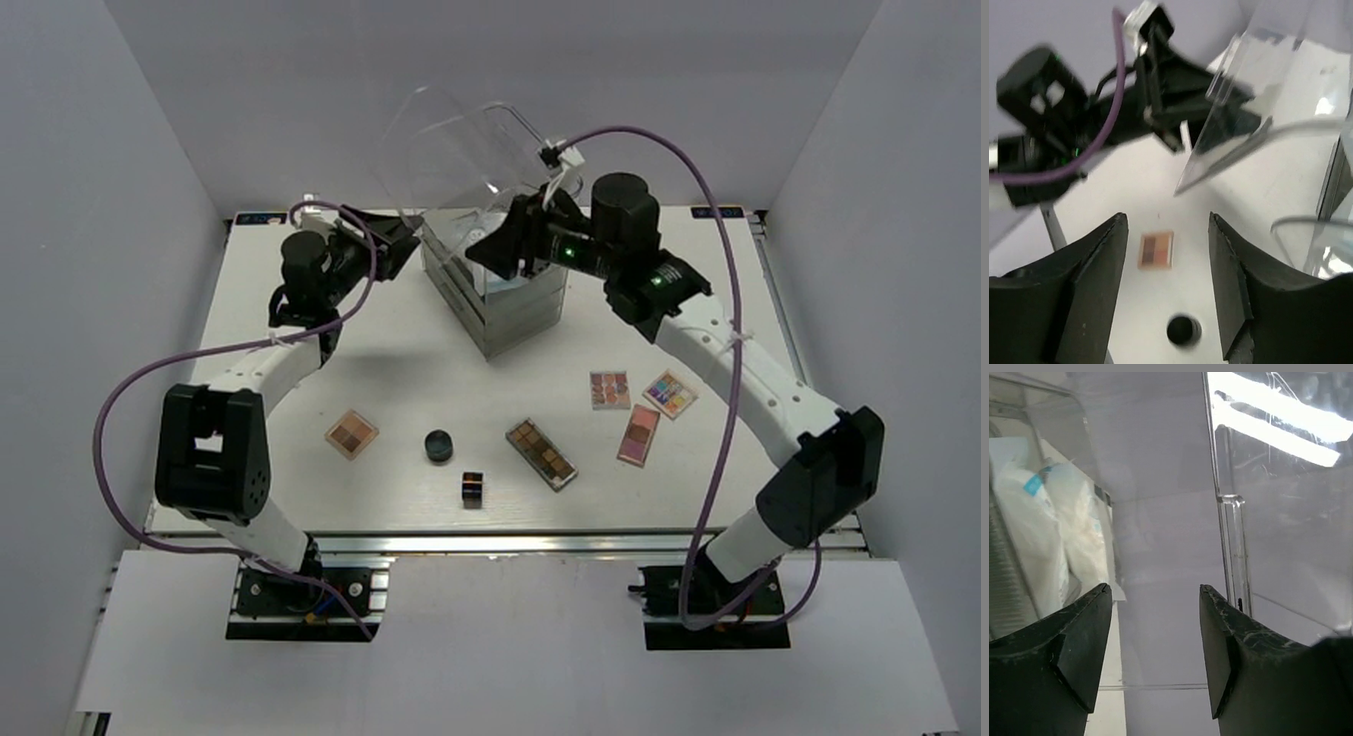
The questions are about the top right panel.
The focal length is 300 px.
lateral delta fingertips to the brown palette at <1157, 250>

left 4 cm

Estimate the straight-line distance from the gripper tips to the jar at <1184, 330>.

35 cm

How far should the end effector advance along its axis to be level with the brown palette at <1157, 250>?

18 cm

